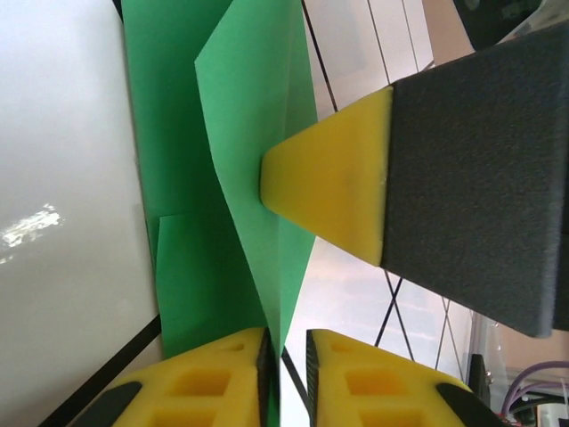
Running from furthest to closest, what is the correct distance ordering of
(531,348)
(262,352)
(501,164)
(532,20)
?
1. (531,348)
2. (532,20)
3. (262,352)
4. (501,164)

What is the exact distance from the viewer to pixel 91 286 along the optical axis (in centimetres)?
7.3

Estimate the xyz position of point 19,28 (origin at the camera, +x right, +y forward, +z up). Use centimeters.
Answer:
(-5.1, 6.7, 3.5)

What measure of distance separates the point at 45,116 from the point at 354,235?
66 mm

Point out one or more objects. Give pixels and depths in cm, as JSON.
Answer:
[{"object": "paper", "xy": [249, 134], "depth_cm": 9.2}]

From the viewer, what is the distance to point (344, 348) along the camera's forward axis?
0.255 ft

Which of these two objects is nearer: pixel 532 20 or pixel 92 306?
pixel 92 306

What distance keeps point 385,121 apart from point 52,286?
7.1cm

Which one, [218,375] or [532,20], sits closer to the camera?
[218,375]

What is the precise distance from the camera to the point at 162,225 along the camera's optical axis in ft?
0.285

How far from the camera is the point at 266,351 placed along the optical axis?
0.262 ft

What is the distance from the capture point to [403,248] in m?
0.067

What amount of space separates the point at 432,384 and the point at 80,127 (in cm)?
8.6

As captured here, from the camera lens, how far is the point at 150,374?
6.6cm

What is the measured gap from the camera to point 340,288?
0.530 feet

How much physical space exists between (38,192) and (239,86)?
5.0 cm

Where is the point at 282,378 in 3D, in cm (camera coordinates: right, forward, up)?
(-0.1, 12.1, -5.7)

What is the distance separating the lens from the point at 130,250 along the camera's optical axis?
0.265 feet
